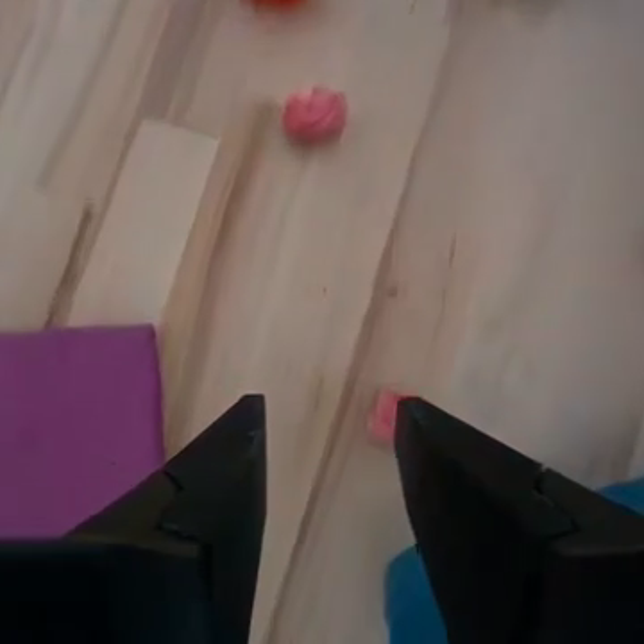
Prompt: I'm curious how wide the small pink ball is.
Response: 1.2 inches.

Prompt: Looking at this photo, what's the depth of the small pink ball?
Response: 10.7 inches.

